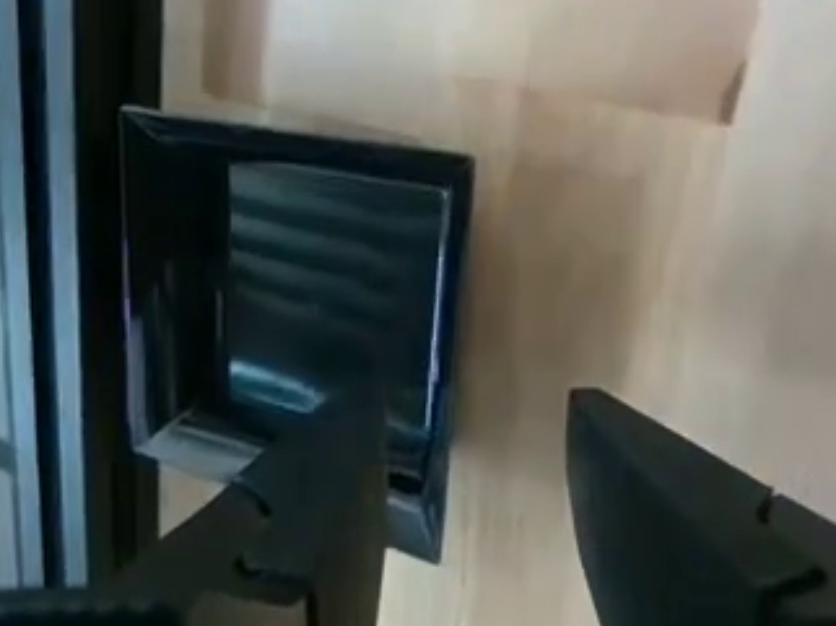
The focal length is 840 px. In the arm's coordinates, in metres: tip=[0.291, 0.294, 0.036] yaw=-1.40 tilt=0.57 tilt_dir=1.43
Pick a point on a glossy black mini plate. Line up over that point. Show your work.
Glossy black mini plate: at (289, 229)
Spot straight below the gripper: (538, 384)
Offset right in the picture ≈ -0.038 m
Offset up in the picture ≈ 0.022 m
Picture right, in the arm's axes = (cos(yaw), sin(yaw)) = (cos(-1.40), sin(-1.40)) = (0.170, -0.985)
Picture up, in the arm's axes = (-sin(yaw), cos(yaw)) = (0.985, 0.170)
Move = offset right × picture right + offset up × picture up = -0.038 × (0.170, -0.985) + 0.022 × (0.985, 0.170) = (0.015, 0.041) m
Goal = tip + move = (0.291, 0.294) + (0.015, 0.041) = (0.306, 0.335) m
Length of the move = √(0.015² + 0.041²) = 0.044 m
Lined up to begin with (within 0.02 m)? 0.044 ≥ 0.02, so no
